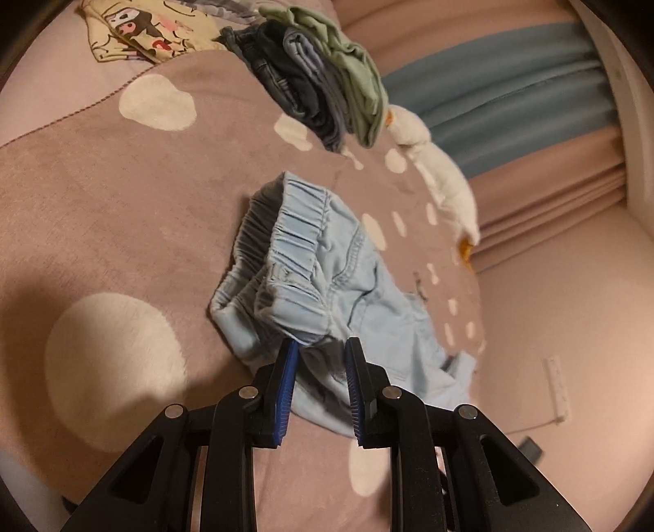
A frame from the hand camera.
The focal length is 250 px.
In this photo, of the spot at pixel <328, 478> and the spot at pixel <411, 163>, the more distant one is the spot at pixel <411, 163>.
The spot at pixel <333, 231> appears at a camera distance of 6.1 in.
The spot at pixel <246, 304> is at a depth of 5.0 in.
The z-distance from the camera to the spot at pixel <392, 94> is 40.7 in.
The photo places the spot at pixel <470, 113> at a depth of 38.5 in.
